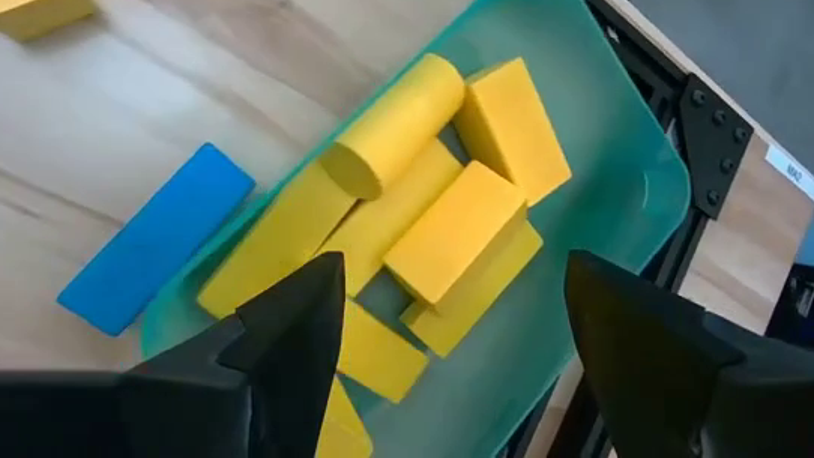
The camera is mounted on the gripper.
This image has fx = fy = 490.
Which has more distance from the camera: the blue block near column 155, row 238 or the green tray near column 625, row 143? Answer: The more distant is the green tray.
